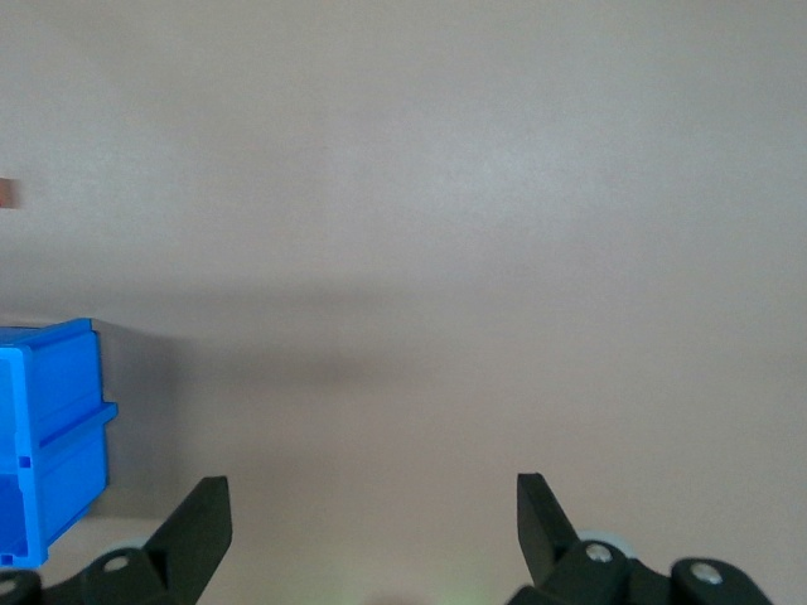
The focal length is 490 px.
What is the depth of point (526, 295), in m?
0.619
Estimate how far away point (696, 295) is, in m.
0.613
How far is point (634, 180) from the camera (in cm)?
59.2
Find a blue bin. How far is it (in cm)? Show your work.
Location: (54, 410)
Edges: (58, 324), (58, 537)
Apparent size = 537 - 324 = 213 px
Actual size ≈ 24.8 cm
Depth = focal length × actual size / apparent size = 490 × 24.8 / 213 = 57.1 cm
